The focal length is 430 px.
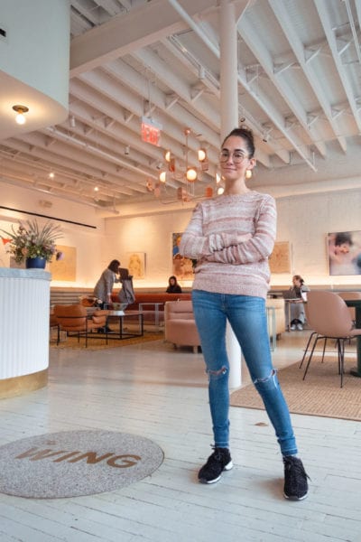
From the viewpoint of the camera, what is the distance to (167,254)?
14.3 m

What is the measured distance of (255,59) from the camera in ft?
23.6

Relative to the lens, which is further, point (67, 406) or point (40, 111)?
point (40, 111)

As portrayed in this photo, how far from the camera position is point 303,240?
39.4ft

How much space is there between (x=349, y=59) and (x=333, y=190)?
15.7 ft

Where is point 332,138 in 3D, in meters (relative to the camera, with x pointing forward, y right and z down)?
(10.46, 3.71, -3.23)

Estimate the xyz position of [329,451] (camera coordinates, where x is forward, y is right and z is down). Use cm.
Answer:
(226, 79, 95)

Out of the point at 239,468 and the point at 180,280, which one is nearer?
the point at 239,468

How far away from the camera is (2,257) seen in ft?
40.2

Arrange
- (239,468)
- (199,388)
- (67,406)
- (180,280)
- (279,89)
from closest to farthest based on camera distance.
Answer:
(239,468)
(67,406)
(199,388)
(279,89)
(180,280)

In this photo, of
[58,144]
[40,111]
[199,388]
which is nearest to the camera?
[199,388]

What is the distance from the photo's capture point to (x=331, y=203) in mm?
11672

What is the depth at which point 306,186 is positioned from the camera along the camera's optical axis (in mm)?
11984

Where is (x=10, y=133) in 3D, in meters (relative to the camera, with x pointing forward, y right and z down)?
(6.06, -2.41, -1.95)

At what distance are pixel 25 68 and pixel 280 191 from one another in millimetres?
8990

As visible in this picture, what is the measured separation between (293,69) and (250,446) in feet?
23.4

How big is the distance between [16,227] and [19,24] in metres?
8.94

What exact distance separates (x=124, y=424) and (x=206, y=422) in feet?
1.77

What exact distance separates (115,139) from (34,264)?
706 cm

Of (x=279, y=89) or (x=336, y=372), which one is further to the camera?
(x=279, y=89)

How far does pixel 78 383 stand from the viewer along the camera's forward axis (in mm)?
4211

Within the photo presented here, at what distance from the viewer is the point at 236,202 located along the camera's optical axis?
74.3 inches

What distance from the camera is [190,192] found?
1404cm
